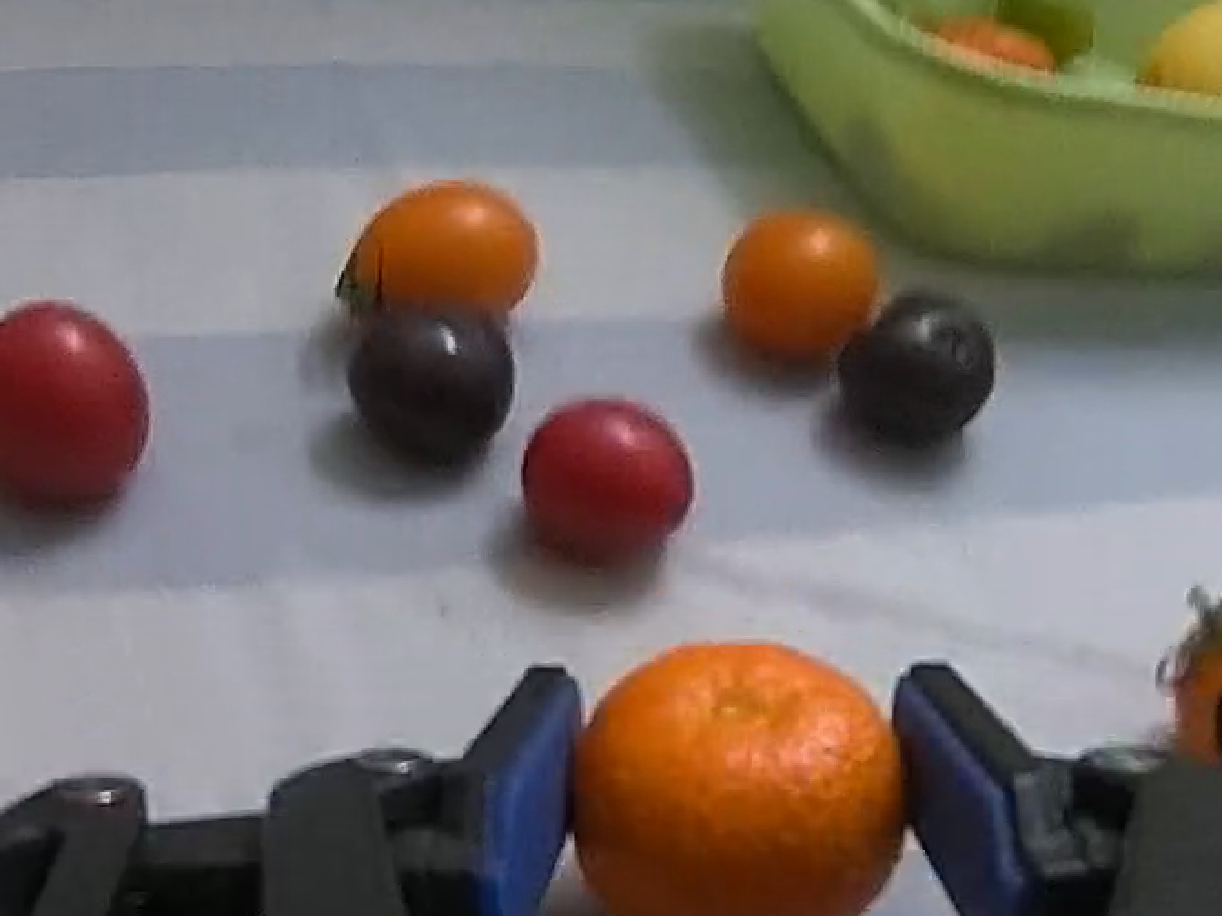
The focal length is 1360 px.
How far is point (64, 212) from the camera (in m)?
0.260
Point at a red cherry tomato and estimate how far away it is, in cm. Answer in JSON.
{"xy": [51, 385], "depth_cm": 18.2}
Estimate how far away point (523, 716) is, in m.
0.131
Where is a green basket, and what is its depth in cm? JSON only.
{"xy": [982, 162], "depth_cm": 29.2}
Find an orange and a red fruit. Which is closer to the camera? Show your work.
Orange: at (740, 787), depth ≈ 13.1 cm
Red fruit: at (609, 483), depth ≈ 20.3 cm
Comparison: 13.1 < 20.3
Closer to the camera: orange
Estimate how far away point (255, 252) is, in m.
0.264
